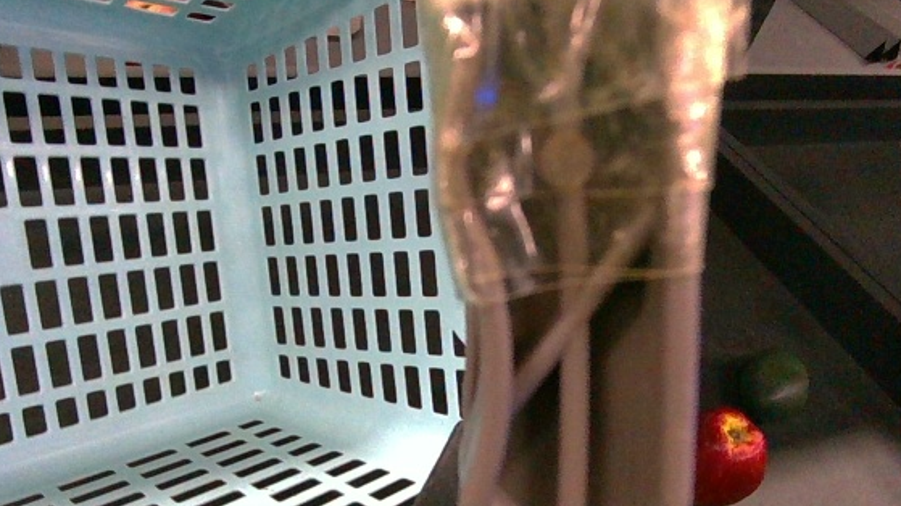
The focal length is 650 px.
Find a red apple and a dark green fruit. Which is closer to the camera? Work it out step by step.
Red apple: pixel (730, 442), depth ≈ 54.6 cm
Dark green fruit: pixel (774, 381), depth ≈ 67.4 cm
Comparison: 54.6 < 67.4
Closer to the camera: red apple
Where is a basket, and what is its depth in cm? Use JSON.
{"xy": [190, 348], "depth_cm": 33.1}
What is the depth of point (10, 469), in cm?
27.8
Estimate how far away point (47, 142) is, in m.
0.28
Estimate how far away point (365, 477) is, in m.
0.29
